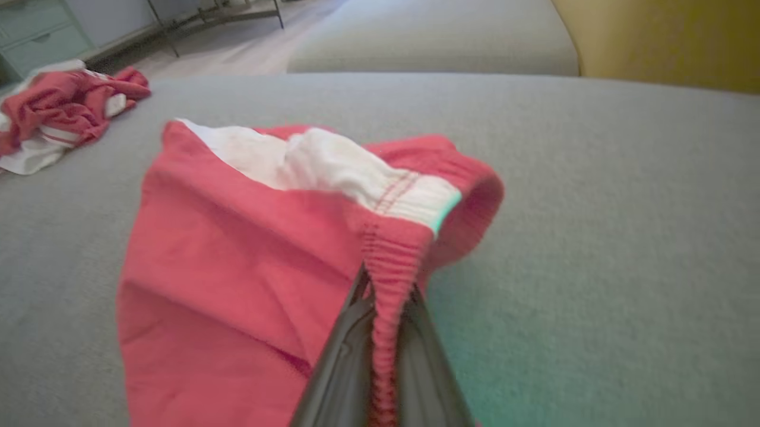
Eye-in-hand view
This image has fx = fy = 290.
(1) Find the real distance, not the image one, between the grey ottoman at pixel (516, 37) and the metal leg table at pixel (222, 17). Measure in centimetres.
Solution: 249.7 cm
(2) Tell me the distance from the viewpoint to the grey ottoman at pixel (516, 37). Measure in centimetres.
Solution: 49.1 cm
